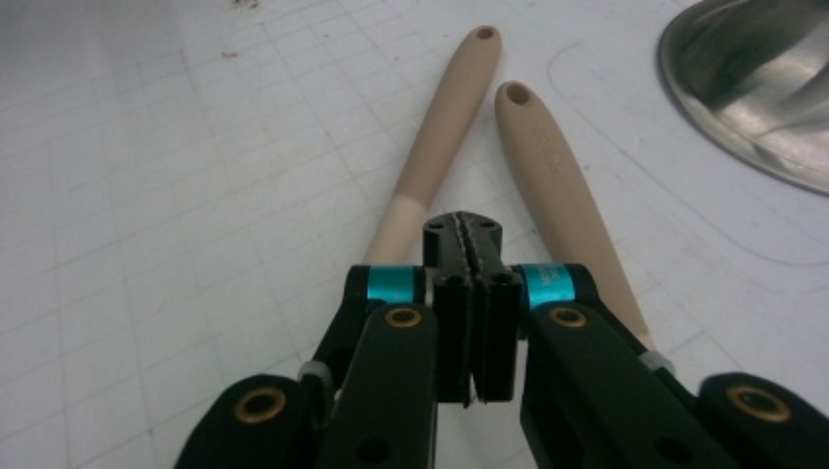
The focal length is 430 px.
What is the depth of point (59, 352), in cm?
14.5
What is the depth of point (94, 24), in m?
0.260
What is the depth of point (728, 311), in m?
0.137
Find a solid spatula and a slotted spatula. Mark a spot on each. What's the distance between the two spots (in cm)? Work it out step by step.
Solid spatula: at (440, 126), depth ≈ 17.1 cm
Slotted spatula: at (558, 184), depth ≈ 14.7 cm
Difference in the image plane ≈ 4.7 cm
Depth difference = 17.1 − 14.7 = 2.4 cm
Distance = √(difference in the image plane² + depth difference²) = √(4.7² + 2.4²) = 5.3 cm
